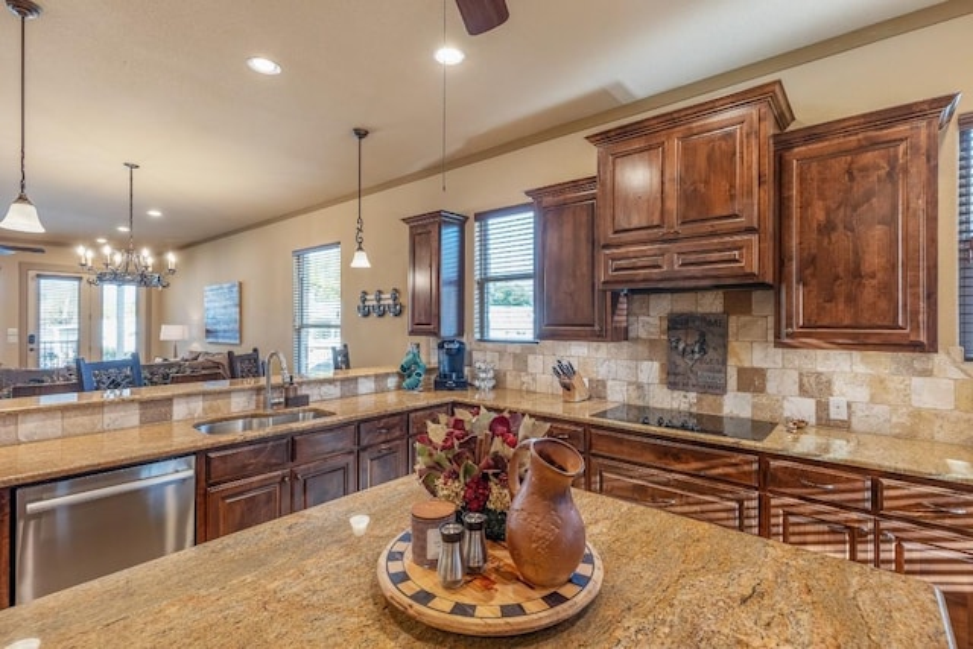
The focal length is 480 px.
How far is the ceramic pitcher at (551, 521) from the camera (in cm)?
91.6
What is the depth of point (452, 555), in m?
0.93
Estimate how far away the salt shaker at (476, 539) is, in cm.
99.5
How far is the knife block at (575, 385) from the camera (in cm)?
328.7
